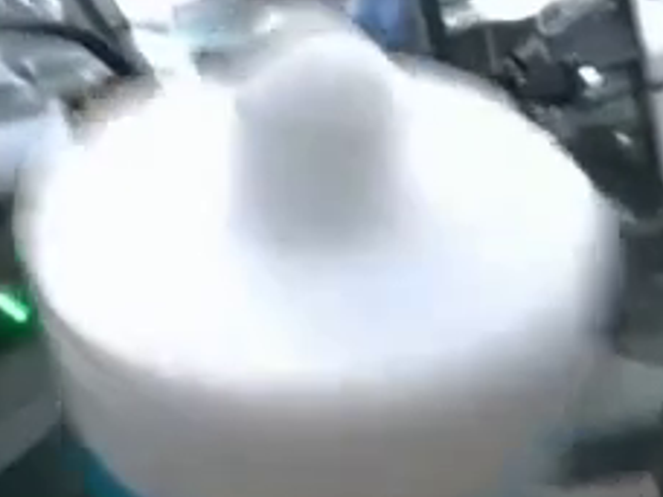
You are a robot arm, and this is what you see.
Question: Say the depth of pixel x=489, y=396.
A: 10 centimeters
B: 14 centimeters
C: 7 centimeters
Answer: C

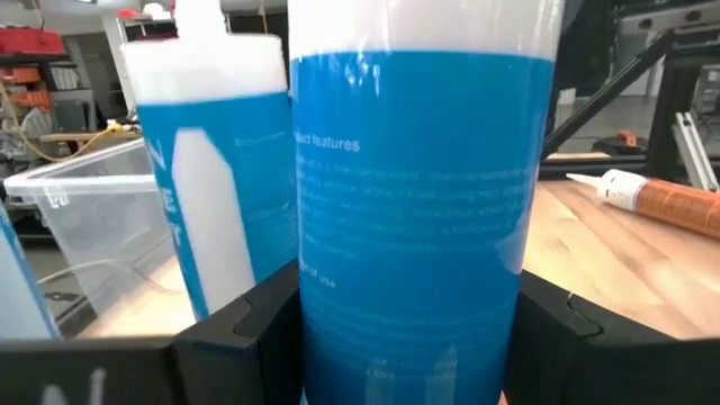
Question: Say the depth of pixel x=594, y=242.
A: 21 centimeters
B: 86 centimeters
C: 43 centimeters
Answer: C

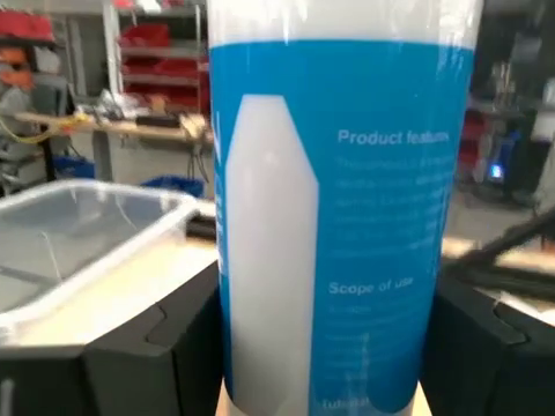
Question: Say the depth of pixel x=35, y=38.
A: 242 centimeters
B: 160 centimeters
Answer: A

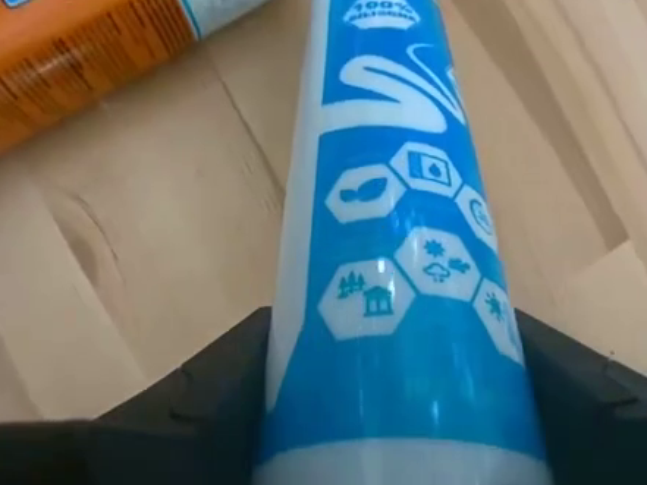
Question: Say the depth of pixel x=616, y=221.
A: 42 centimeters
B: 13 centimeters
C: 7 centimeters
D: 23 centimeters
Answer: D

